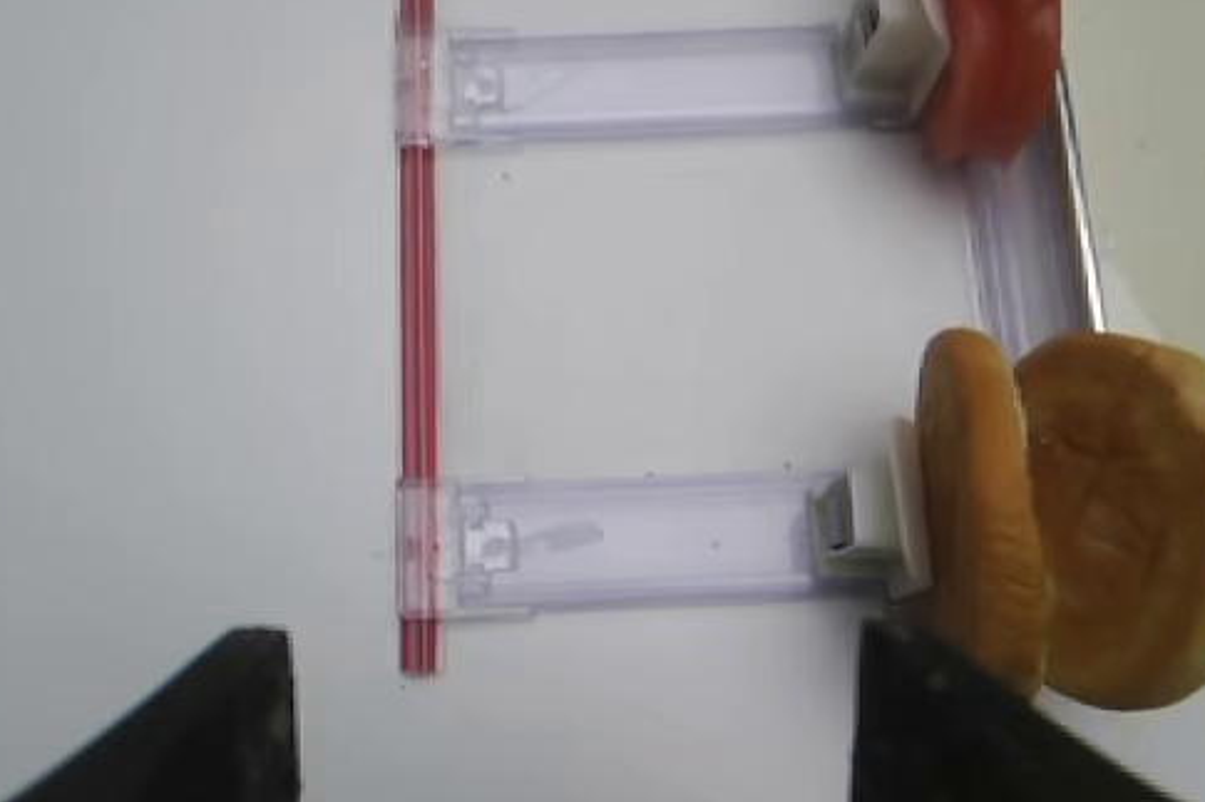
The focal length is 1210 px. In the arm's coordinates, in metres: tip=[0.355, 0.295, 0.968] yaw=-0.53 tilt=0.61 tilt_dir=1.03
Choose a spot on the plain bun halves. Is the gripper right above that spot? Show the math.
Plain bun halves: pixel (1099, 525)
Where the gripper would land: (554, 717)
Error right in the image: about 0.125 m
Error up in the image: about 0.043 m
Image right, in the arm's axes = (cos(yaw), sin(yaw)) = (cos(-0.53), sin(-0.53)) = (0.863, -0.506)
Image up, in the arm's axes = (-sin(yaw), cos(yaw)) = (0.506, 0.863)
Move = error right * image right + error up * image up = 0.125 * (0.863, -0.506) + 0.043 * (0.506, 0.863) = (0.130, -0.026) m
Target = tip + move = (0.355, 0.295) + (0.130, -0.026) = (0.485, 0.269) m
Distance to move = sqrt(0.130^2 + (-0.026)^2) = 0.133 m
Lined up (within 0.02 m)? 0.133 >= 0.02, so no
